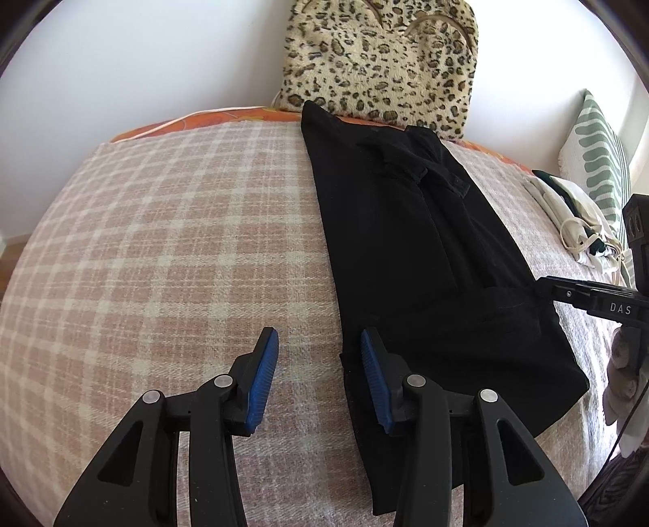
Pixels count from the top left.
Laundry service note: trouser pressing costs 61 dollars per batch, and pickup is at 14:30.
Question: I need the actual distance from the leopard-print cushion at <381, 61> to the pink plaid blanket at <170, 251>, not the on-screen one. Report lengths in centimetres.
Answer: Approx. 39.6cm

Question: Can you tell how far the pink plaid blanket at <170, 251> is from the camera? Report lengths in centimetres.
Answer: Approx. 14.8cm

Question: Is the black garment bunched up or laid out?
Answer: The black garment is laid out mostly flat on the bed.

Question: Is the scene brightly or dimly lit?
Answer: The scene is brightly lit.

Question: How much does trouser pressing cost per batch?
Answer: Trouser pressing costs 61 dollars per batch.

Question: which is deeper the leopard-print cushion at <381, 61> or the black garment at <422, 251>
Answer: The leopard-print cushion

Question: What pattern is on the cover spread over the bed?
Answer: A pink and cream plaid

